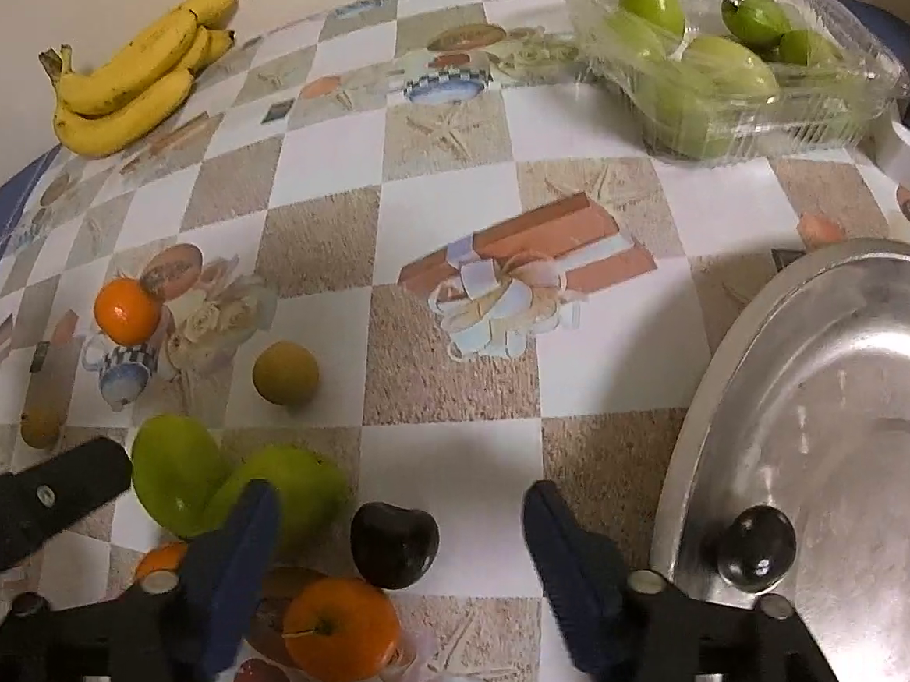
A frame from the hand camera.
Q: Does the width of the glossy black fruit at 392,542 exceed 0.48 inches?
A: yep
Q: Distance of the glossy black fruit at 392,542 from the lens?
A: 14 centimetres
